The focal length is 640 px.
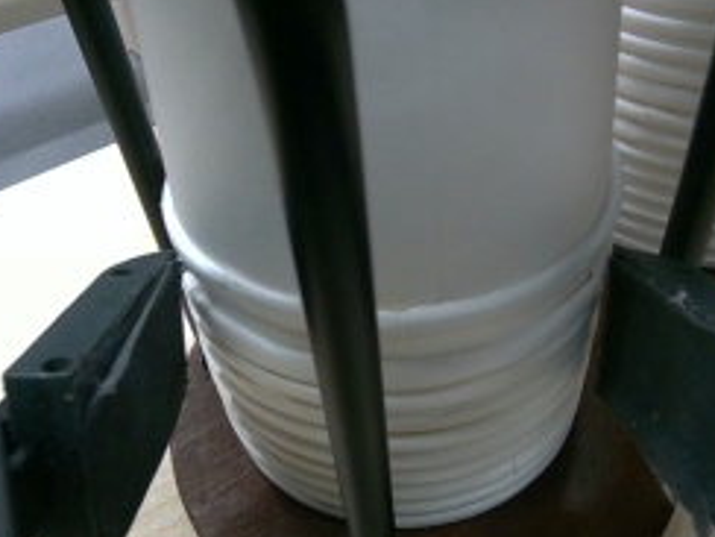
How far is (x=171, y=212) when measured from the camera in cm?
8.4

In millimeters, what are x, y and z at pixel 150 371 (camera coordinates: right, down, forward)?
(-26, 13, 81)

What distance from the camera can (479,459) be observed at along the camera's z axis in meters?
0.090

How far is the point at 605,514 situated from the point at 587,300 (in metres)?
0.052

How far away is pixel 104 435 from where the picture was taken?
0.068 metres

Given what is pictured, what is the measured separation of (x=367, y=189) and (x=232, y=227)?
1.8 cm

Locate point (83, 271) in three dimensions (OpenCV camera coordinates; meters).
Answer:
(-0.085, 0.001, 0.194)

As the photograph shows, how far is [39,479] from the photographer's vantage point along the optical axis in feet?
0.211

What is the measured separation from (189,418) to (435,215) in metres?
0.092

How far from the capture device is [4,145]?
148.7 cm

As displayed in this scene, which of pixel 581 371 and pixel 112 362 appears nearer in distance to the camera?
pixel 112 362

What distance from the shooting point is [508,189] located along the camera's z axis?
2.54 inches

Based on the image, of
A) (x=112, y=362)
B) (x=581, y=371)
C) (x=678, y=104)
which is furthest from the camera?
(x=678, y=104)

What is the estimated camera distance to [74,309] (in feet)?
0.249

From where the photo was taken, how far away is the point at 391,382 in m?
0.076

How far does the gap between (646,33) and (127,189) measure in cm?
17.4

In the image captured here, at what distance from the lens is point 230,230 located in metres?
0.071

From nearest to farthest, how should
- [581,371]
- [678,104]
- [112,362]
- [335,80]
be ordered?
[335,80] → [112,362] → [581,371] → [678,104]

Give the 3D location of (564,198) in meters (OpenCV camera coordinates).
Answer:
(0.023, -0.008, 0.070)

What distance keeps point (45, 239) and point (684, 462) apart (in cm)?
19.7

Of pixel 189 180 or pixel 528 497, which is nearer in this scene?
pixel 189 180

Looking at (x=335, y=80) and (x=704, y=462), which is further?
(x=704, y=462)

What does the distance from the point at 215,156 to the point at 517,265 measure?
3.5 cm
